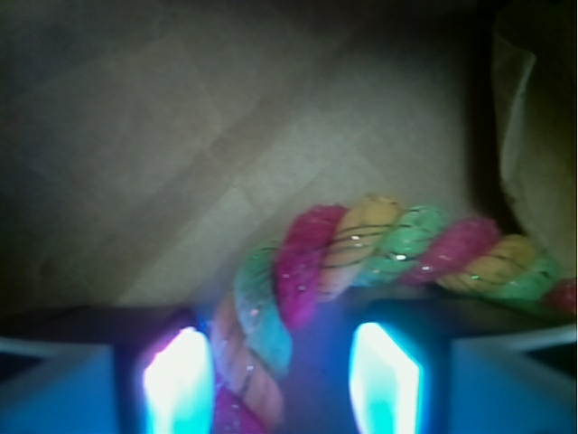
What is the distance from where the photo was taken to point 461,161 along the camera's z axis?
0.259 ft

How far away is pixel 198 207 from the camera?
2.69 inches

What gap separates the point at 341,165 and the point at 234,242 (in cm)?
3.2

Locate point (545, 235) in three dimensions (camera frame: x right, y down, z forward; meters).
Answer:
(0.076, 0.004, 0.078)

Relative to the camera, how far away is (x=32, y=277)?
0.060 meters

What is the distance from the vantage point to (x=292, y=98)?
71mm

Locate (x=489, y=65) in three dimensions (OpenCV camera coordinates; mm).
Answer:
(64, -47, 83)

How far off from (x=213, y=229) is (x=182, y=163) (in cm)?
1.6

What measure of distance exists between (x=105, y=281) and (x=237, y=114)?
4.8 centimetres

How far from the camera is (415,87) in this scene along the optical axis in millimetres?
79

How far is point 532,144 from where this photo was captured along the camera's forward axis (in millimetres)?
80

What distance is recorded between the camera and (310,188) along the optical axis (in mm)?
72

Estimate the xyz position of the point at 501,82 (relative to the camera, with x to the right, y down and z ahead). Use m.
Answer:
(0.052, -0.032, 0.064)

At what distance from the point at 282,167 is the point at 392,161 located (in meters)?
0.029

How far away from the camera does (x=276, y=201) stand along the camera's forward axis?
7.0 centimetres

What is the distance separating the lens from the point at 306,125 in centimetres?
7.2

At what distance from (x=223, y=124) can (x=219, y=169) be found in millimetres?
10
